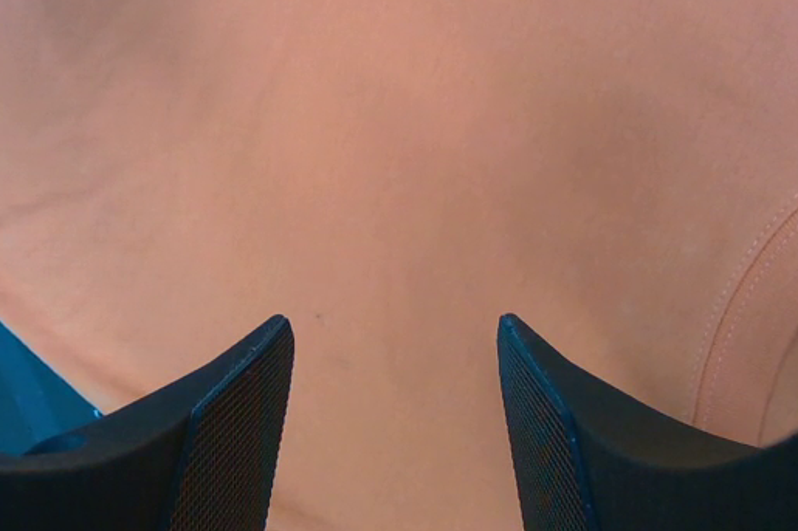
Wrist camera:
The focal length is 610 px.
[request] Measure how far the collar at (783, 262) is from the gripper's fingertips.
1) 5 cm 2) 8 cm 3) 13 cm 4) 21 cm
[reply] 3
